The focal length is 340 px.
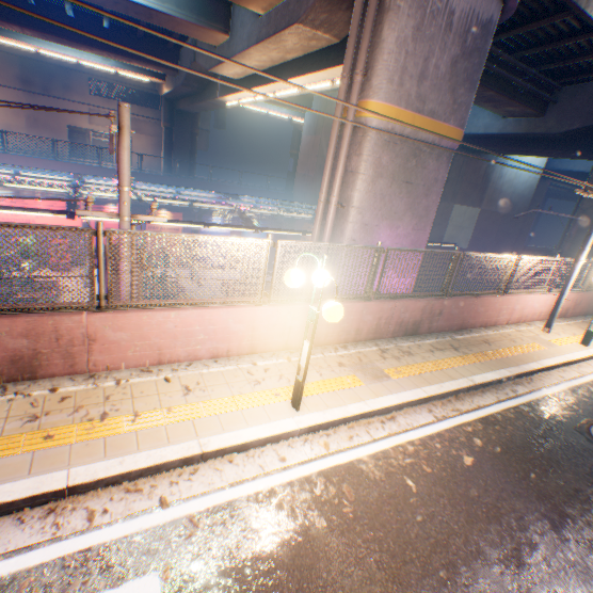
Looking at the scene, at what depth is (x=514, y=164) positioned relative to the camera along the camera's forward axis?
81.1ft

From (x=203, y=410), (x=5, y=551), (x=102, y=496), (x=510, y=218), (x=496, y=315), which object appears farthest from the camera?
(x=510, y=218)

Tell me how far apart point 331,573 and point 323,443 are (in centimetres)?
171

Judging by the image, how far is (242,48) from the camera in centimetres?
1259

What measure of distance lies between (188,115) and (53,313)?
33422 mm

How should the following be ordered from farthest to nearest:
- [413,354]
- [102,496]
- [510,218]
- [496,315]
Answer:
[510,218] > [496,315] > [413,354] > [102,496]

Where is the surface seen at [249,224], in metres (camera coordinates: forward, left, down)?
(16.52, 2.27, -3.48)

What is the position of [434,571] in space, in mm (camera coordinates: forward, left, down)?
(3567, -1458, 2891)

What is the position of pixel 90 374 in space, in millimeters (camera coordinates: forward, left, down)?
(5212, 3092, 1176)

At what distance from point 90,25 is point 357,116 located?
21478mm

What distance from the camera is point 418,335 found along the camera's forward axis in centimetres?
864

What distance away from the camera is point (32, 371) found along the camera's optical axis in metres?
4.87

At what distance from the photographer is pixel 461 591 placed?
3.42 meters

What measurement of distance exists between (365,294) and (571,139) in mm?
16607

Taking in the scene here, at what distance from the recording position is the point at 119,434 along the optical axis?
4315 millimetres

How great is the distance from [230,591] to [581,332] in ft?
43.2

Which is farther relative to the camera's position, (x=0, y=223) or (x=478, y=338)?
(x=478, y=338)

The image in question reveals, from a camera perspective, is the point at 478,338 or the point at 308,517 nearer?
the point at 308,517

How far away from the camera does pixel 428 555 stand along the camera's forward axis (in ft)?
12.2

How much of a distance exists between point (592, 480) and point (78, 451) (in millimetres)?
7258

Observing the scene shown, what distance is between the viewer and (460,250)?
25.7 m

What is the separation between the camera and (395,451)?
16.7ft

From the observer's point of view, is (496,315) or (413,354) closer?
(413,354)
